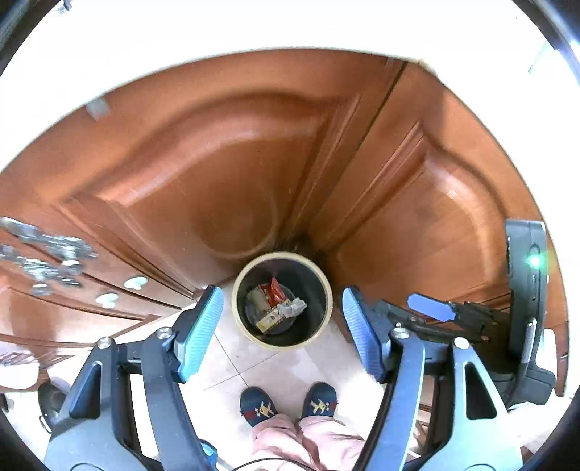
**Question:** Camera distance of pixel (x=216, y=355) (mm)? Number only.
**Answer:** 632

**Question:** Camera distance of pixel (x=473, y=216) (mm)? Number only.
**Answer:** 187

**Question:** What distance is there between pixel (x=440, y=84) and pixel (x=216, y=355) (mm)? Number only.
**Answer:** 834

**Question:** Determine the distance from pixel (x=328, y=357) to pixel (x=323, y=348). Give it in mm. Number only.
**Answer:** 40

**Question:** Tell me: pixel (x=285, y=117) or pixel (x=323, y=348), which is nearer the camera?
**Answer:** pixel (x=285, y=117)

**Question:** Does pixel (x=440, y=84) lie farther from the camera than pixel (x=400, y=351)? (yes/no)
**Answer:** yes

